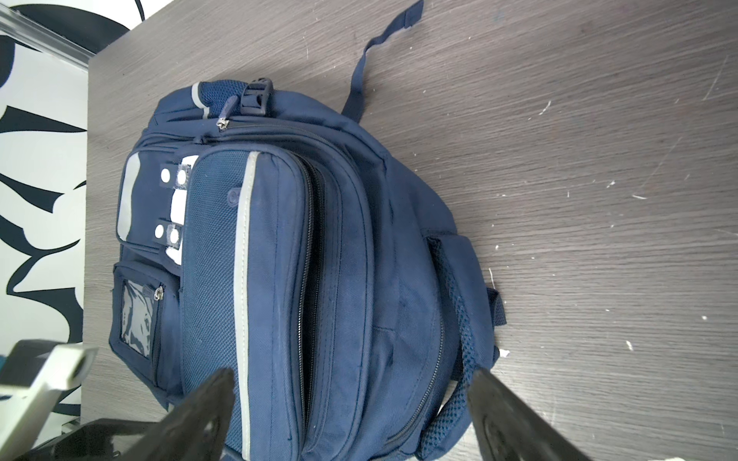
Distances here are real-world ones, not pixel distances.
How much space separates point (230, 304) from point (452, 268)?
164 mm

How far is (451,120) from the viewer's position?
0.780 ft

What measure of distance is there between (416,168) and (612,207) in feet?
0.483

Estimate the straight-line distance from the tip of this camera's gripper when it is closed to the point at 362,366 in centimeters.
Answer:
8.0

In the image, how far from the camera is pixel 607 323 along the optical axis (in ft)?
0.610

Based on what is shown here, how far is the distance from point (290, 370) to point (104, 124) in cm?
66.9

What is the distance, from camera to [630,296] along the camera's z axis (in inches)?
7.13

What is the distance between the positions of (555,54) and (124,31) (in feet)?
2.440

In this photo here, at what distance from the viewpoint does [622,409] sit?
0.592 ft

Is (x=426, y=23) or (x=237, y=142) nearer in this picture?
(x=237, y=142)

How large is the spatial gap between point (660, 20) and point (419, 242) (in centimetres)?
22.4

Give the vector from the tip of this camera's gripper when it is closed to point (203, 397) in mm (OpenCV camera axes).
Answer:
(-45, -4, -17)

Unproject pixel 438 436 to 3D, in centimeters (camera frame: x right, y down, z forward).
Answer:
(5.6, 13.1, 17.5)

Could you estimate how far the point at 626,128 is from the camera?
0.186 m

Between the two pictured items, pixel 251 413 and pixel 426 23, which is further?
pixel 426 23

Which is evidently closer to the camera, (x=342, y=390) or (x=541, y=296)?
(x=342, y=390)

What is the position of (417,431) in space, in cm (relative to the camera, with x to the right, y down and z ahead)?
(4.2, 12.9, 17.7)

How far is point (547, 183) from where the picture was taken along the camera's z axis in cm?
20.5

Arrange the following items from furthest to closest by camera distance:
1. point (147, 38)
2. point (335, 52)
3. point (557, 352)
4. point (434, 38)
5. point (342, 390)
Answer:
1. point (147, 38)
2. point (335, 52)
3. point (434, 38)
4. point (557, 352)
5. point (342, 390)

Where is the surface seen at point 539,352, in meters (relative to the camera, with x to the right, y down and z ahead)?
(0.143, 0.089, 0.202)

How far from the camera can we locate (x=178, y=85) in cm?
42.5

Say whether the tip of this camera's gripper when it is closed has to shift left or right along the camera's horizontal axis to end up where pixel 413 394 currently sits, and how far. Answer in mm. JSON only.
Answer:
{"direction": "right", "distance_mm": 38}

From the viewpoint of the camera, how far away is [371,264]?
170mm

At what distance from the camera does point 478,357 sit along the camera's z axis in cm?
15.7

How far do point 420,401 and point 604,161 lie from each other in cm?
20.9

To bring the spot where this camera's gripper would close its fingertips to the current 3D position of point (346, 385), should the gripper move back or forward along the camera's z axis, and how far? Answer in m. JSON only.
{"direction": "forward", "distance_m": 0.077}

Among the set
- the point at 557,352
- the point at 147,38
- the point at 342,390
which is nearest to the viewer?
the point at 342,390
